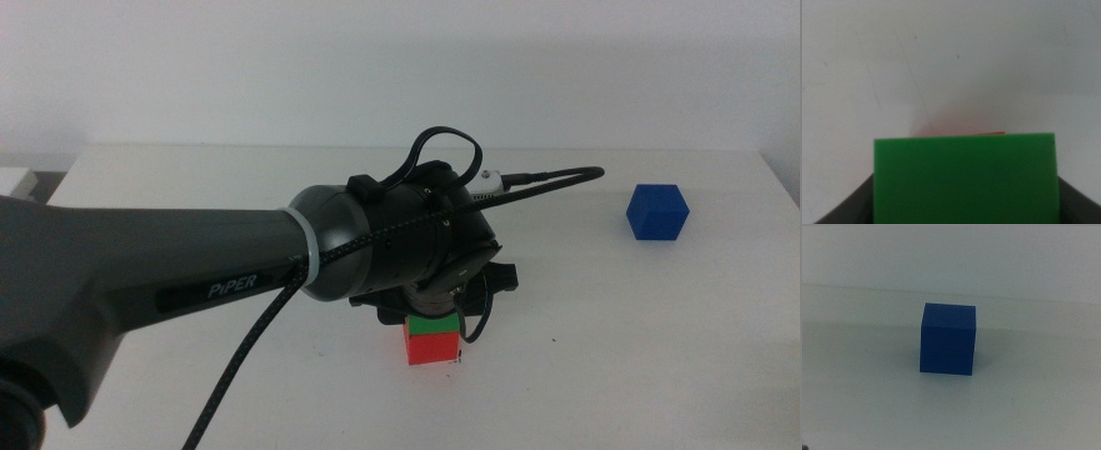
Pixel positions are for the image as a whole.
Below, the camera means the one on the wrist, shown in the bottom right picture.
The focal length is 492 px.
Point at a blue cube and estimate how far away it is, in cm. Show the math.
Position in the image: (948, 338)
Endpoints: (946, 374), (950, 305)
Size in pixels = √((950 − 946)² + (374 − 305)²) = 69 px
True size ≈ 6.7 cm
Depth = focal length × true size / size in pixels = 492 × 6.7 / 69 = 47.8 cm
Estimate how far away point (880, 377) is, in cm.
46.5
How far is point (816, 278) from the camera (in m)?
0.645
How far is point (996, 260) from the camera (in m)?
0.627
